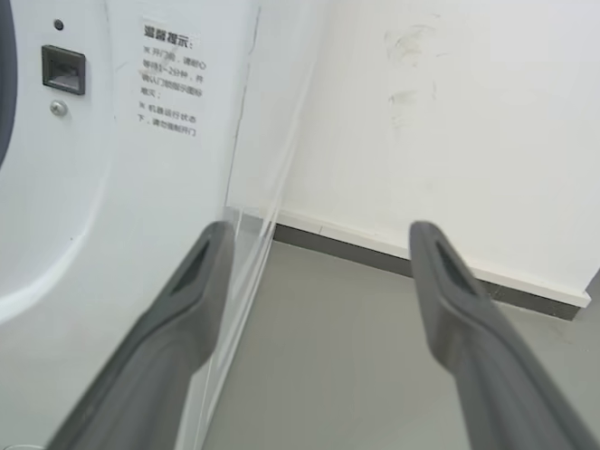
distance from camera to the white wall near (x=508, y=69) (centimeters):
75.5
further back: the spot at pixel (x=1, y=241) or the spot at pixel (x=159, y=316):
spot at pixel (x=1, y=241)
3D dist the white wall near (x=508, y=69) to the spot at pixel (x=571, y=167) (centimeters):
23.0
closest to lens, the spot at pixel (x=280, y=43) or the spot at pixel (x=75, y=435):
spot at pixel (x=75, y=435)
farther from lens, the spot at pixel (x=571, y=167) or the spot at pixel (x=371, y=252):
spot at pixel (x=371, y=252)
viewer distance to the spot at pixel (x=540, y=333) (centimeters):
92.5
